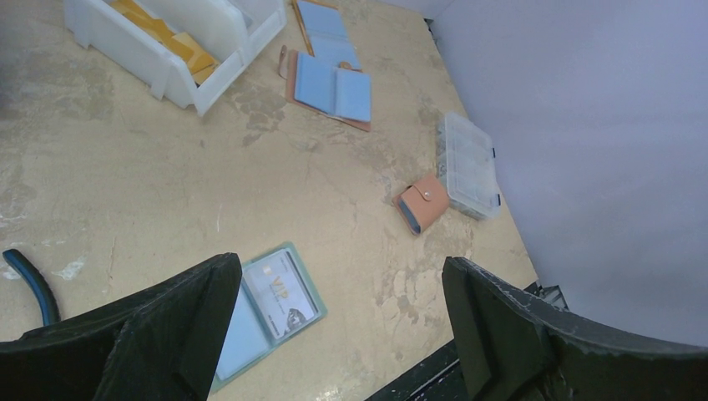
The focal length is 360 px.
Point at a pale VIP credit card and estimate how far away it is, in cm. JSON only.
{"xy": [271, 276], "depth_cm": 42.6}
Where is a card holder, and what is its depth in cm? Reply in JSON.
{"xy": [421, 204], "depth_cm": 60.8}
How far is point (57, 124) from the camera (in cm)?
36.7
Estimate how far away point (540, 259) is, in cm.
83.0
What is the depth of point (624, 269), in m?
0.71
